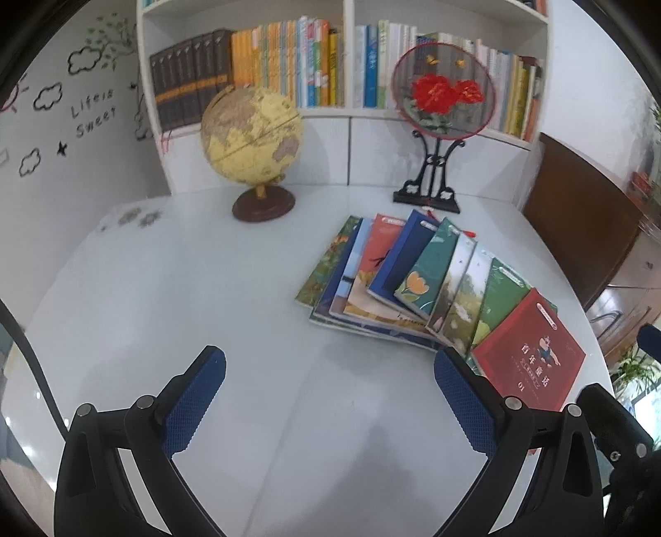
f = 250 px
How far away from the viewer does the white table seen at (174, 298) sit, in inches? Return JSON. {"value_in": 13.8}
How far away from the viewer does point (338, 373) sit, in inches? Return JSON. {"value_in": 10.7}
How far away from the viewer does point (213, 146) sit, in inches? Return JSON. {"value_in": 13.6}
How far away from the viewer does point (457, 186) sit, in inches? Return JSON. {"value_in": 22.1}
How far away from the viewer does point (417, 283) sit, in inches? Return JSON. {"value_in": 11.9}
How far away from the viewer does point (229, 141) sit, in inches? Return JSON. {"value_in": 13.2}
